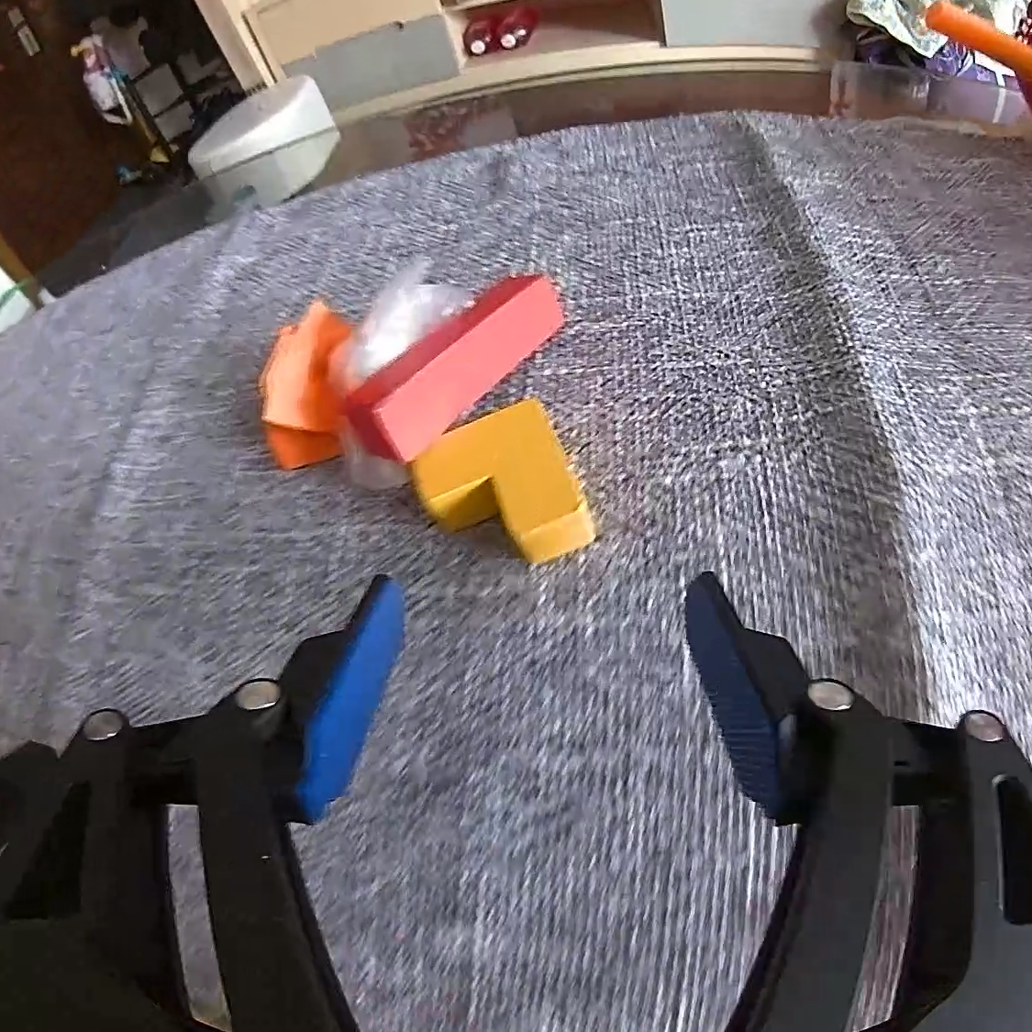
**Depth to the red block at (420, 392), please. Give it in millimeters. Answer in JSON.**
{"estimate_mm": 152}

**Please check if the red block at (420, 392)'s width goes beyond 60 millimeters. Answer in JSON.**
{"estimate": false}

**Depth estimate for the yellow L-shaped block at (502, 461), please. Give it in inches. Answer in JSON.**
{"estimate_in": 5.9}

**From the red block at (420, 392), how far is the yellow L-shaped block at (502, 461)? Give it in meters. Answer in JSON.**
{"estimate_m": 0.030}

